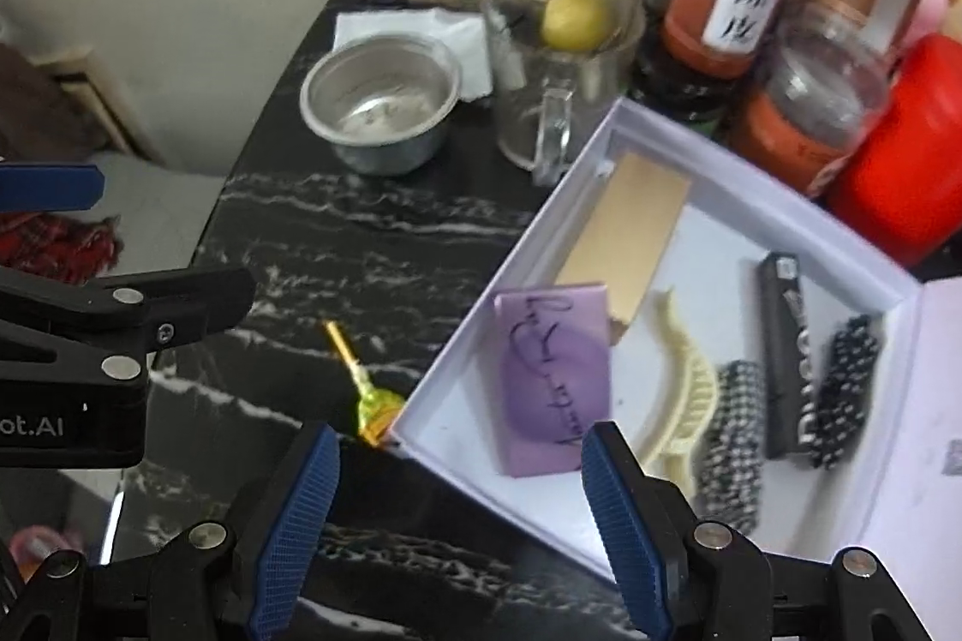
1. need width of the purple packet at x=553, y=380
Give it in cm. Digits only.
5.2
2. Need depth of the box at x=772, y=195 from the camera. Give it in cm. Digits only.
26.2
3. In this picture, how far from the camera is the black tube at x=793, y=350? Give it in cm. Digits only.
24.6
4. Give me the depth of the gold card at x=630, y=225. Give it in cm. Digits only.
26.5
